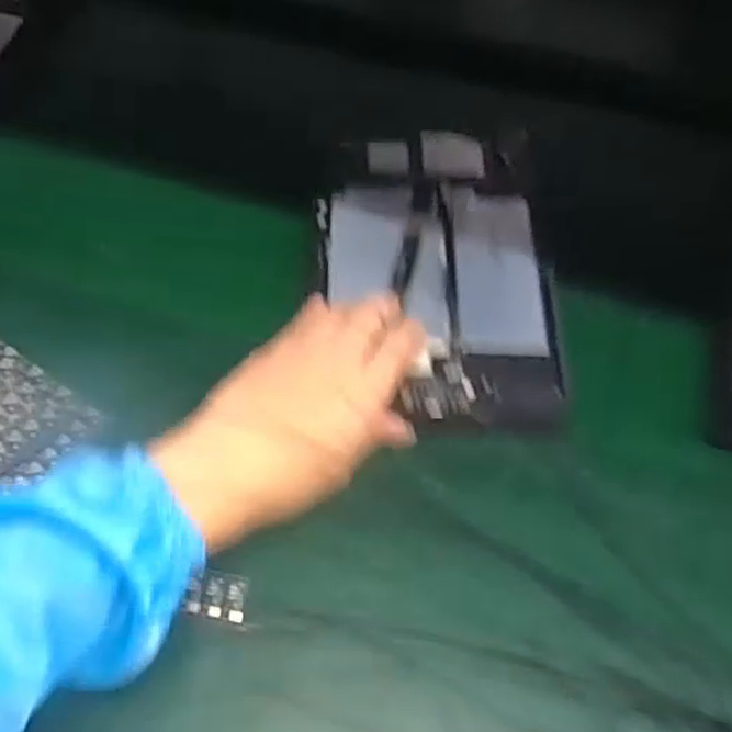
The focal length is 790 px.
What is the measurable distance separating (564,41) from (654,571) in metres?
0.988

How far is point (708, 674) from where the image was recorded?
1.367 ft

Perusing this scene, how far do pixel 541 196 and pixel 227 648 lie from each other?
1.210 ft

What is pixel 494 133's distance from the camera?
24.18 inches

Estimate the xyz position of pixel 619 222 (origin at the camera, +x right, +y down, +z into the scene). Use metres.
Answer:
(0.162, -0.091, 0.571)

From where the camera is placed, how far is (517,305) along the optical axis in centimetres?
51.4

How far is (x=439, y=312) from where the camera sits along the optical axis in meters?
0.506

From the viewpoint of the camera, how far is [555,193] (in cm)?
58.3

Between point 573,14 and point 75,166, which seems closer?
point 75,166

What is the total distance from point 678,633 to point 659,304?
213mm

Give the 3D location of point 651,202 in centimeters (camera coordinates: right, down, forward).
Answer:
(18.1, -10.3, 57.1)

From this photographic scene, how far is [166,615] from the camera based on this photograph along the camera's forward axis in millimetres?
347

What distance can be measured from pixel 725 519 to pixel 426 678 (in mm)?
197

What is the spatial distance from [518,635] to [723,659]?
0.101 m

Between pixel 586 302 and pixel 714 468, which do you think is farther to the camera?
pixel 586 302

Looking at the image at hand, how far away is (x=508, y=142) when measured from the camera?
0.608 meters

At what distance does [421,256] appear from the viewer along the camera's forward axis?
1.755 feet

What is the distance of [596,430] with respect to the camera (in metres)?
0.502

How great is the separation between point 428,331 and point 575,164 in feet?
0.581

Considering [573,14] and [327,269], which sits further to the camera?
[573,14]

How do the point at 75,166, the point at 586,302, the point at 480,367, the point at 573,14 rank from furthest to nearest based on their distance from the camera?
the point at 573,14, the point at 75,166, the point at 586,302, the point at 480,367

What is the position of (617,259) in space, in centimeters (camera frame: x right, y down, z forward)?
(15.9, -6.6, 56.3)

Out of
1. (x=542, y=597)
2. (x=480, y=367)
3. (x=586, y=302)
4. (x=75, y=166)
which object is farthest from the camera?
(x=75, y=166)
